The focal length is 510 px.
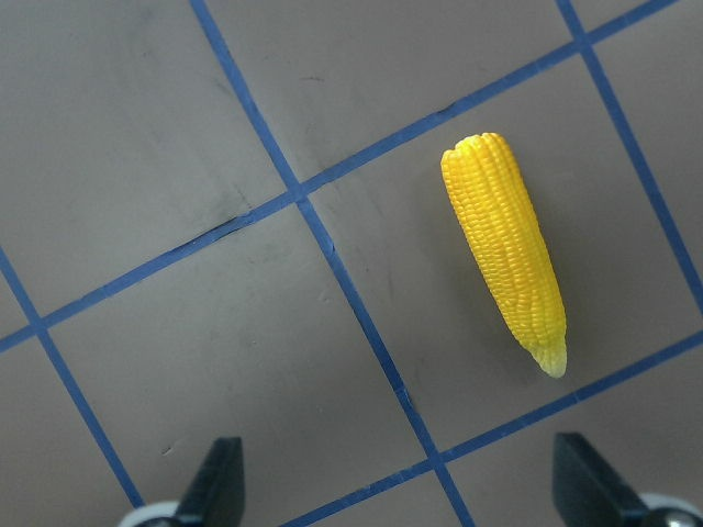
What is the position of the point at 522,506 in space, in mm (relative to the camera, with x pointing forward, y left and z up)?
(412, -135, -199)

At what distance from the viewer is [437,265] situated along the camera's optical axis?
1.302 feet

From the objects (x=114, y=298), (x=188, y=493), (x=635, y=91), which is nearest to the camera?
(x=188, y=493)

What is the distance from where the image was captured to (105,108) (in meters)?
0.394

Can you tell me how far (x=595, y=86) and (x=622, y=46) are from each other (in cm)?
3.4

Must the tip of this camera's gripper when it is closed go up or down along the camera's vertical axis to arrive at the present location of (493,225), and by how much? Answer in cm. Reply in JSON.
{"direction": "up", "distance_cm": 8.4}

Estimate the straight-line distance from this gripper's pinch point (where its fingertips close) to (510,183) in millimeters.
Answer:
237

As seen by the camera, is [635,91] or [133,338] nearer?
[635,91]

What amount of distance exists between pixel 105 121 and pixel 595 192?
0.382 metres

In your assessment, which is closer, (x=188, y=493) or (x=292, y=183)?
(x=188, y=493)

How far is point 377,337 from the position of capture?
40.4cm

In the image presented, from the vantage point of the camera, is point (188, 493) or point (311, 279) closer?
point (188, 493)

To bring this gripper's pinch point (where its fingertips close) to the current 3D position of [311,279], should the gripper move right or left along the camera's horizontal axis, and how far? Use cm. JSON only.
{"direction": "left", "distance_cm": 4.7}

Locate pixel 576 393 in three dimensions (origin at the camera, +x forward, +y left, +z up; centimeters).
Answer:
(40.2, -17.4, -10.4)

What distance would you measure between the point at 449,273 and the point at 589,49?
0.196 meters

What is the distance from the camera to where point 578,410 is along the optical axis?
1.323 feet

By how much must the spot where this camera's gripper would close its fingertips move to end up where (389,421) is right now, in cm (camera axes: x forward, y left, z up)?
(24.9, -1.5, -6.9)

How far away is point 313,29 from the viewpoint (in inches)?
15.04

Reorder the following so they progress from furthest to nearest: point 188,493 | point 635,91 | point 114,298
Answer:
point 114,298 > point 635,91 > point 188,493

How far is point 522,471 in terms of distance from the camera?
41.0 cm

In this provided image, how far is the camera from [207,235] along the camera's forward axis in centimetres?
40.0

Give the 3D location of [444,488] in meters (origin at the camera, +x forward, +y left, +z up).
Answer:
(0.413, -0.072, -0.184)

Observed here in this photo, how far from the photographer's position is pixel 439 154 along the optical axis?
0.388m

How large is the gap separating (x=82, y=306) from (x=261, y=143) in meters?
0.197

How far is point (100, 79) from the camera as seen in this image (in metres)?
0.392

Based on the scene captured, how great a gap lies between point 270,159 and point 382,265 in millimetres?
119

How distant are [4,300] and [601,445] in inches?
19.53
